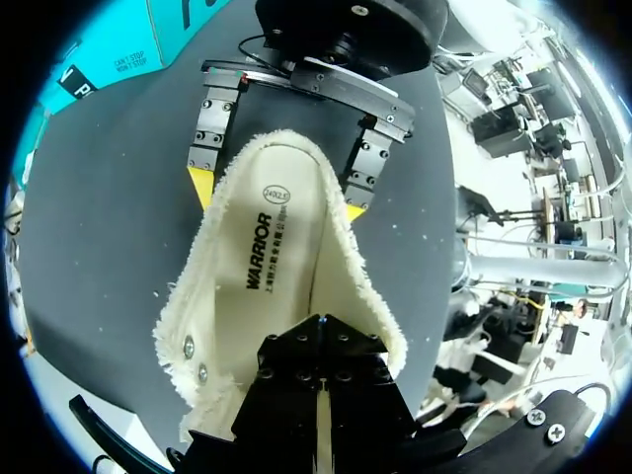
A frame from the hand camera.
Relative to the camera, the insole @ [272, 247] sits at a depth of 133mm.
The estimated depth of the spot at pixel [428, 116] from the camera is 226mm.
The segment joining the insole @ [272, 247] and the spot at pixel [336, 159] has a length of 100mm.
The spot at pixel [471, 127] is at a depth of 1426mm.
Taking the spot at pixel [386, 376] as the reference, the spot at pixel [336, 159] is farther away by 115mm.
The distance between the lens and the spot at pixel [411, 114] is 100mm.
